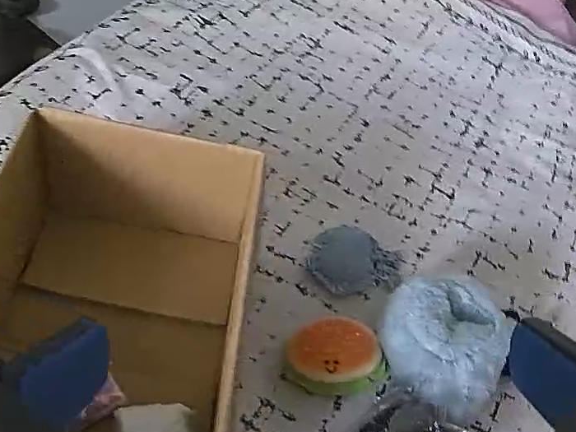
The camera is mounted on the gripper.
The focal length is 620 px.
After the wrist spins the camera 180 degrees about its viewing axis, where does the open cardboard box at x=122, y=238 appear, right or left?
Right
Along the camera's left-right direction, which way would the fluffy light-blue plush at x=443, y=345 have to move to get farther from the orange-and-green burger plush at x=336, y=357: left or right?
Right
Of two statements, 'the fluffy light-blue plush at x=443, y=345 is left of the centre' and 'the fluffy light-blue plush at x=443, y=345 is right of the centre', which is false, the second or the first?
The first
A curtain is raised over the photo from its bottom edge. Which of the small grey-blue plush at x=348, y=258 or the orange-and-green burger plush at x=336, y=357 gets covered first?
The orange-and-green burger plush
